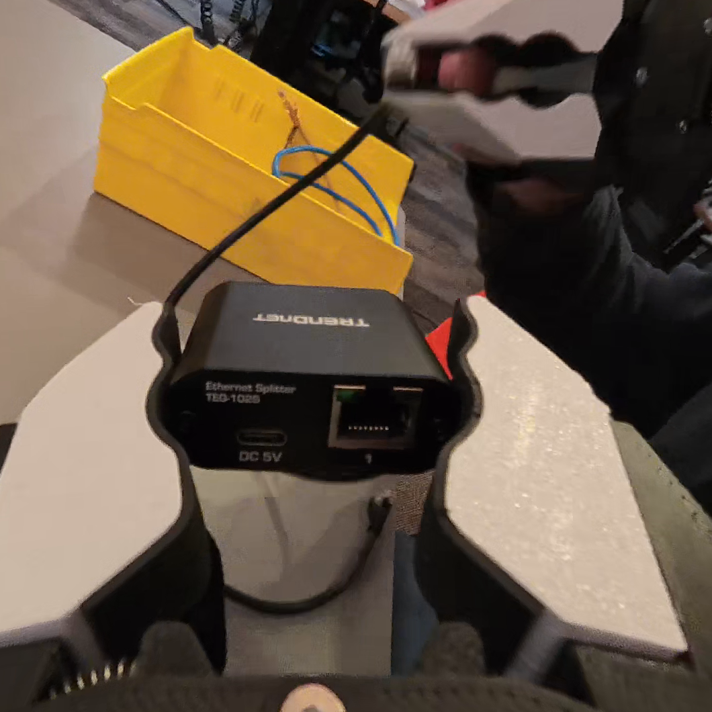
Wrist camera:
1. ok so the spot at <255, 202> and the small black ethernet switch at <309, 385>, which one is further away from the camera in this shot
the spot at <255, 202>
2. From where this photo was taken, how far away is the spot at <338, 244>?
roughly 463mm
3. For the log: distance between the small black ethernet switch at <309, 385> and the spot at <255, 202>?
roughly 376mm
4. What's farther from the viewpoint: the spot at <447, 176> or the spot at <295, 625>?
the spot at <447, 176>
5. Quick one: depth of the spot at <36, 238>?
roughly 389mm
